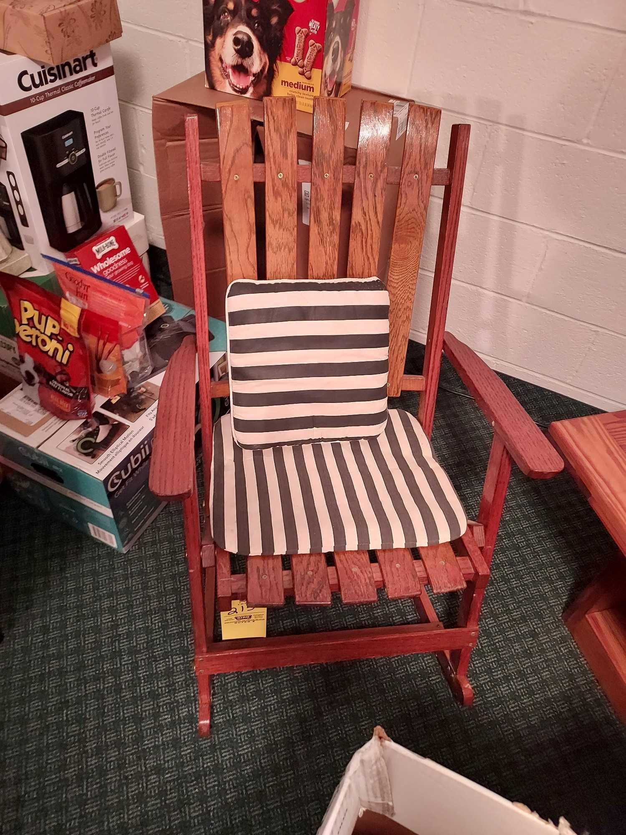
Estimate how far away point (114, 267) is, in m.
1.586
